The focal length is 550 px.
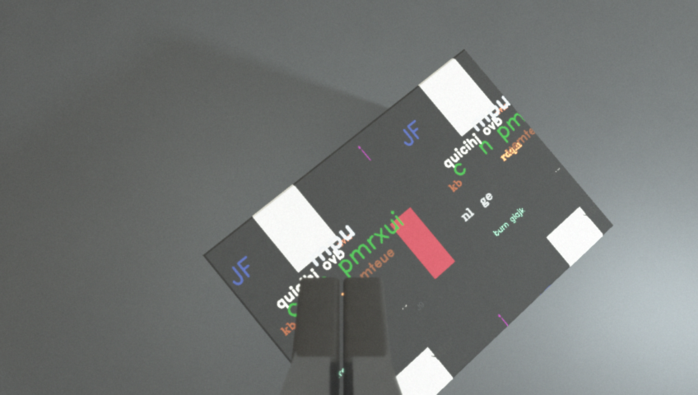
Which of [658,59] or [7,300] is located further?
[658,59]

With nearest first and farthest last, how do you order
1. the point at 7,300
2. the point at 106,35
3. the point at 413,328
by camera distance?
the point at 413,328 → the point at 7,300 → the point at 106,35

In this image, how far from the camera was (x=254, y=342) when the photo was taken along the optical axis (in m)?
0.297

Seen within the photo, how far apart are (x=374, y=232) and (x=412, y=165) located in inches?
1.25

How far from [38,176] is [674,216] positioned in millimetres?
376

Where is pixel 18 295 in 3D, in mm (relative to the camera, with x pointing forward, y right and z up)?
(284, -172, -51)

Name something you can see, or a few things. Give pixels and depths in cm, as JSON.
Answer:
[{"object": "box", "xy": [421, 227], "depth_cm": 21.9}]

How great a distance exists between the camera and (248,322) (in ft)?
0.977

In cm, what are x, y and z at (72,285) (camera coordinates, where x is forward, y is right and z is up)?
(28.8, -14.6, -4.7)

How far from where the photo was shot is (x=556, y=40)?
0.350 meters

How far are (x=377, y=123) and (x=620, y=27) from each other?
22.9 centimetres

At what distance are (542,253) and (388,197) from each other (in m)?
0.068

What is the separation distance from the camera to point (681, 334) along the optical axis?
0.331 metres

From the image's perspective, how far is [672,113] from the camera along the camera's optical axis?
0.354 metres

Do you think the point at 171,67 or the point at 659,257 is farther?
the point at 659,257

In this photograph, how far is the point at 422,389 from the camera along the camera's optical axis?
210mm

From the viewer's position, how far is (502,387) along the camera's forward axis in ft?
1.022

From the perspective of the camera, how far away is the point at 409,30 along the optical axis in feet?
1.106
